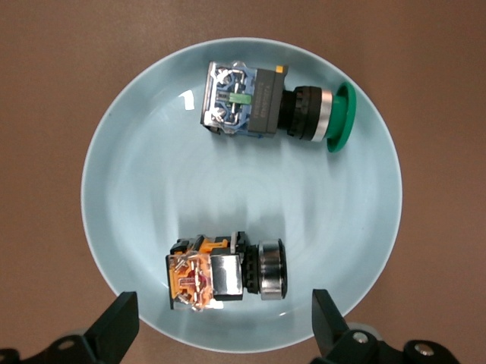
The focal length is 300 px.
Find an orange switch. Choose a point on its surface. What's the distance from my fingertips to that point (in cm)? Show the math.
Where the fingertips would meet: at (226, 296), depth: about 16.4 cm
Orange switch: at (220, 273), depth: about 15.6 cm
Forward = object depth - fingertip depth = 15.6 - 16.4 = -0.8 cm
Right of the fingertips: about -0.3 cm
Down from the fingertips: about -1.6 cm
Distance = sqrt(forward^2 + right^2 + down^2) = sqrt((-0.8)^2 + (-0.3)^2 + (-1.6)^2) = 1.8 cm
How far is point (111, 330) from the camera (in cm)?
11.9
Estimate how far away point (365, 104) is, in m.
0.16
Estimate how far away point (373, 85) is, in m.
0.18
